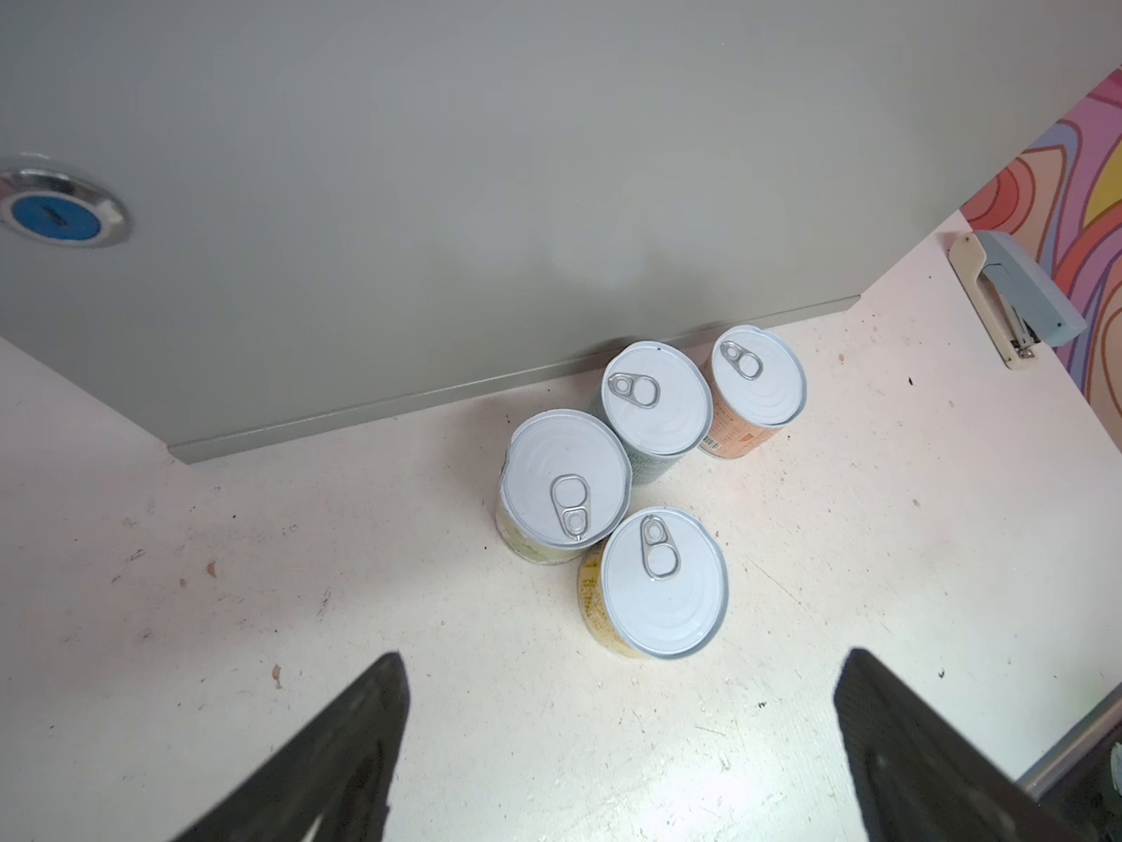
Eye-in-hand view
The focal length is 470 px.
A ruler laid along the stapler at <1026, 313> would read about 133 millimeters.
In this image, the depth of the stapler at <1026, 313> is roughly 495 millimeters.
